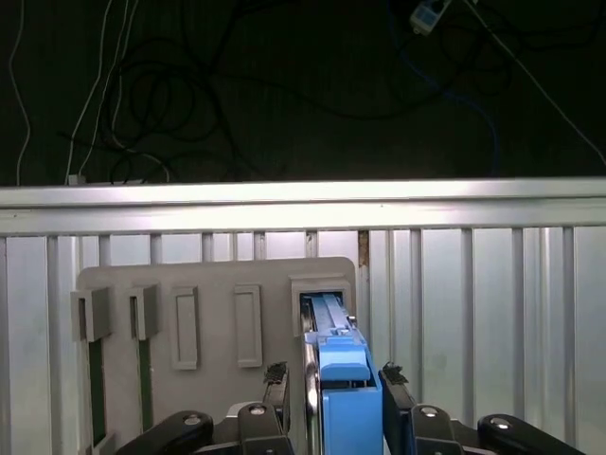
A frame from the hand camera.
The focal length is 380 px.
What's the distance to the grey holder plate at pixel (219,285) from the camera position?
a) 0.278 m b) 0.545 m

a

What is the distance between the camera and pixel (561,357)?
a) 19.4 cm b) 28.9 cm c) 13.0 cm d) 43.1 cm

b

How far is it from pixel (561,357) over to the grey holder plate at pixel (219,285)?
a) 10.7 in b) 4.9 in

a

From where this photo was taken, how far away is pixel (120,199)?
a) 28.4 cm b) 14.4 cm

a

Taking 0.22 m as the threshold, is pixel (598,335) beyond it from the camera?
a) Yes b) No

a

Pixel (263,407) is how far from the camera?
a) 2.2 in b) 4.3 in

b

